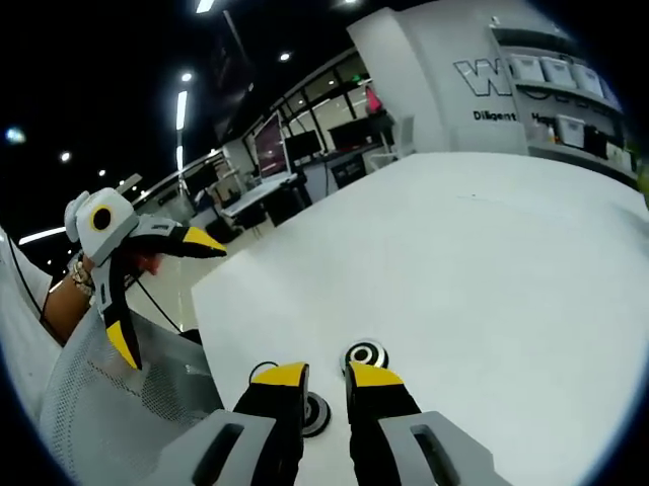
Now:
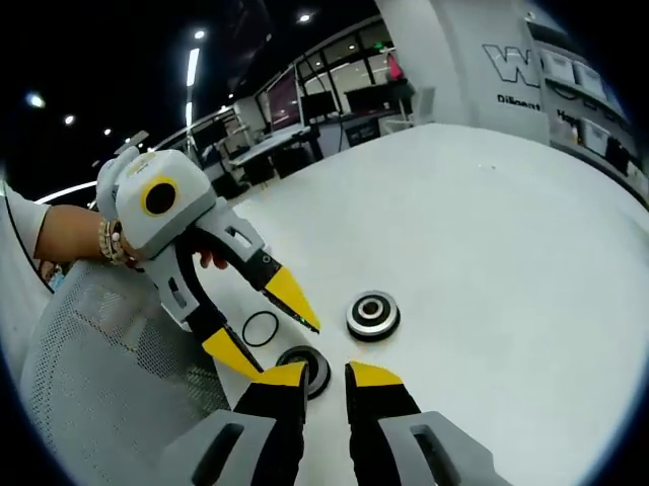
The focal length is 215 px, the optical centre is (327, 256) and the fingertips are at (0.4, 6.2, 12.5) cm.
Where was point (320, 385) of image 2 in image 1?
[321, 424]
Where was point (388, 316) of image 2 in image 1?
[377, 360]
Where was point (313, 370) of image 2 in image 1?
[315, 411]
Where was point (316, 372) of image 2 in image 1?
[318, 413]
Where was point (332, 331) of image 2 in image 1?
[328, 377]
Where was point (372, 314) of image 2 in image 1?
[363, 360]
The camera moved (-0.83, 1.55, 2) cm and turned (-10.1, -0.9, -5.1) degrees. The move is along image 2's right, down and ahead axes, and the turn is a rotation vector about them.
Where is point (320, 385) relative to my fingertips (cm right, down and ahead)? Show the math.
Same point in image 1: (321, 424)
Lens distortion: too large to triangulate
Depth ≈ 13.1 cm
Right of the camera ≈ -0.5 cm
Down from the camera ≈ 9.0 cm
From the fingertips = (right, down, depth) - fingertips = (-0.5, 9.0, 13.1) - (0.4, 6.2, 12.5) = (-0.9, 2.8, 0.6) cm
Between the fingers? no
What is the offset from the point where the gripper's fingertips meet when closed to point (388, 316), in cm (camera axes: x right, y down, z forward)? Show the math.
Same point in image 1: (377, 360)
Lens distortion: small
With the camera's turn undone = (377, 360) rotated by (10.1, 0.9, 5.1) degrees = (370, 321)
Disparity in x = 370 - 388 = -18 px
Pixels from centre = 370 - 327 = 43 px
Depth = (focal length · move right - pixels from centre · move ahead) / disparity = (215 · (-0.83) - 43 · 2) / (-18) = (-178.45 - 86) / (-18) = -264.45 / (-18) = 14.7 cm
Right of the camera ≈ 4.4 cm
Down from the camera ≈ 4.3 cm
From the fingertips = (right, down, depth) - fingertips = (4.4, 4.3, 14.7) - (0.4, 6.2, 12.5) = (4.0, -1.9, 2.2) cm
Between the fingers? no
